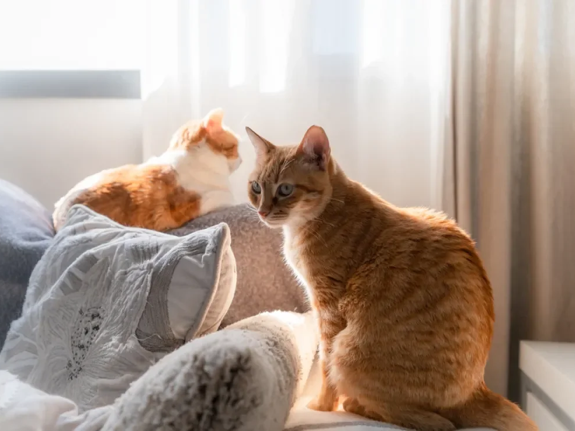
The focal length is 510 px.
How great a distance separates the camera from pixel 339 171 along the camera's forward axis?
972 millimetres

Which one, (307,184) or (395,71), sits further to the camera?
(395,71)

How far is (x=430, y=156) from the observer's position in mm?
1369

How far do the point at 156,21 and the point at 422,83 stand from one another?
74 centimetres

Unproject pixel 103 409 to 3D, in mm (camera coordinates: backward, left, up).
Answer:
(-658, 240, -253)

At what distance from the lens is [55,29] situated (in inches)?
60.2

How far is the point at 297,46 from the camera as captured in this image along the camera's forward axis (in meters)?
1.36

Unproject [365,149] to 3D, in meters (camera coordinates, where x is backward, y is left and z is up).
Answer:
(-1.37, -0.21, 0.18)

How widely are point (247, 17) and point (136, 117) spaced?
47 cm

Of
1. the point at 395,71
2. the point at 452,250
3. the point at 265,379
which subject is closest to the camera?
the point at 265,379

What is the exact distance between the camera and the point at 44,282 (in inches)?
38.4

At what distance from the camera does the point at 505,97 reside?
1.25 m

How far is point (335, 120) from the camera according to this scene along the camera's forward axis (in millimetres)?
1392

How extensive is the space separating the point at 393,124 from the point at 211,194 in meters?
0.52

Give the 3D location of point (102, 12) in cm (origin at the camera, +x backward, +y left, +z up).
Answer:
(-152, 56, 61)

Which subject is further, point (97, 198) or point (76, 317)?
point (97, 198)

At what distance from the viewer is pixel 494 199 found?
4.13ft

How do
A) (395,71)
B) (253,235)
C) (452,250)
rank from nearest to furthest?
(452,250) → (253,235) → (395,71)

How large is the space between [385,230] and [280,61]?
69cm

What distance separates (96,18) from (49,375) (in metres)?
1.10

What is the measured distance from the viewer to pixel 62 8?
1.53 meters

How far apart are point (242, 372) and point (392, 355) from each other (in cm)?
34

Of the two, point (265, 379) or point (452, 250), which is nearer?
point (265, 379)
